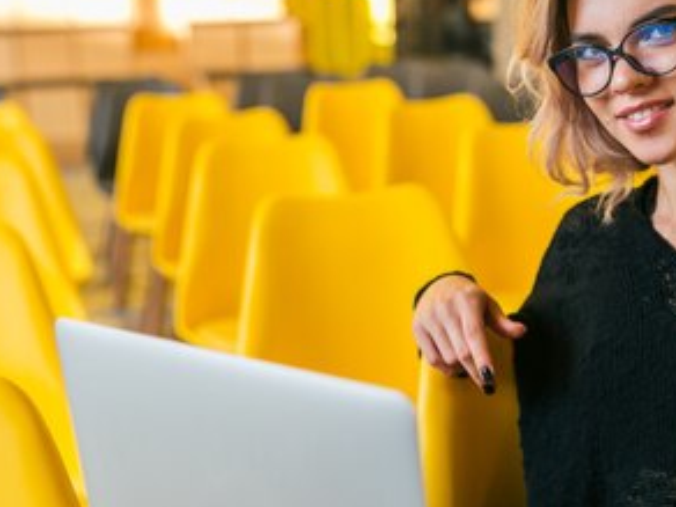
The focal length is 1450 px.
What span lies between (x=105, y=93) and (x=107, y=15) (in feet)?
19.5

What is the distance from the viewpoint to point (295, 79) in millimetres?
8058

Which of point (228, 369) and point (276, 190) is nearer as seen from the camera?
point (228, 369)

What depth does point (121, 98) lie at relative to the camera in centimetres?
762

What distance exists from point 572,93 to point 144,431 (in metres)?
0.69

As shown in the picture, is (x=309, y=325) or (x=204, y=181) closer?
(x=309, y=325)

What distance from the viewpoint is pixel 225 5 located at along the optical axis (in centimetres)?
1426

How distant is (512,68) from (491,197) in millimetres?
1987

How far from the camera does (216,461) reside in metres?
1.06

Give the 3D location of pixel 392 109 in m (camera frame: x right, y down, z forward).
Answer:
(0.19, -0.49, 4.97)

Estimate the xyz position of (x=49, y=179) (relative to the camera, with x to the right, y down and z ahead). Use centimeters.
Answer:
(-103, -26, 527)

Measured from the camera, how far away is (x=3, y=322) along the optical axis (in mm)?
2525

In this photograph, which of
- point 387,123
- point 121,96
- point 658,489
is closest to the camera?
point 658,489

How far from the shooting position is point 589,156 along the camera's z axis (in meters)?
1.61

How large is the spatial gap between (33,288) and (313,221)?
51 cm

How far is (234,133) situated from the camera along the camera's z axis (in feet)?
16.5

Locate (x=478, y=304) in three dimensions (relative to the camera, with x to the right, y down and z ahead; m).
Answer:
(0.15, 0.05, 1.54)

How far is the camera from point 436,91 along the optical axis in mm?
7441

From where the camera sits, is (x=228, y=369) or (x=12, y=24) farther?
(x=12, y=24)

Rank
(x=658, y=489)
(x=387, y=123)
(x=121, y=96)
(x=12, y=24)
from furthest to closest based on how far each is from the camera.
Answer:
1. (x=12, y=24)
2. (x=121, y=96)
3. (x=387, y=123)
4. (x=658, y=489)

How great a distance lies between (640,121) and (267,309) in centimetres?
128

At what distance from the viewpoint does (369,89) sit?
6179mm

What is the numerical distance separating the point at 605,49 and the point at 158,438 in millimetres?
615
